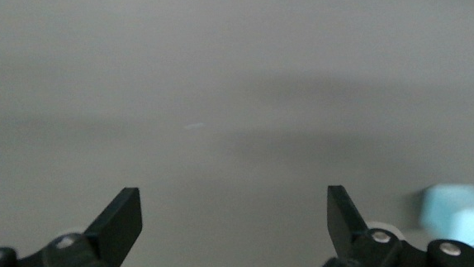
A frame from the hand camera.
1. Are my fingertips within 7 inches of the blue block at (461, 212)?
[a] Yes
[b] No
b
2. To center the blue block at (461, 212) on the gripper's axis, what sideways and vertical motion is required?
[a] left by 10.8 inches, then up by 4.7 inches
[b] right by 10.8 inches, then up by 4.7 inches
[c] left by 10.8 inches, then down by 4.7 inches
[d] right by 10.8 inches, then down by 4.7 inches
d
